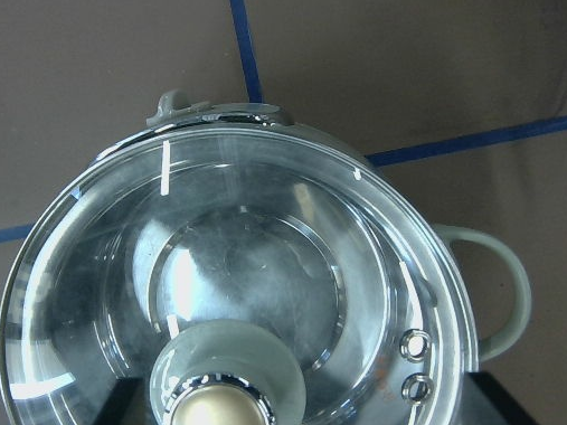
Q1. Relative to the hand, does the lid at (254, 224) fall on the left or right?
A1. left

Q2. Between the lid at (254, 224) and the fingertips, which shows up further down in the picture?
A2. the fingertips

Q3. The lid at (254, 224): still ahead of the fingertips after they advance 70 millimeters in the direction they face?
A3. yep

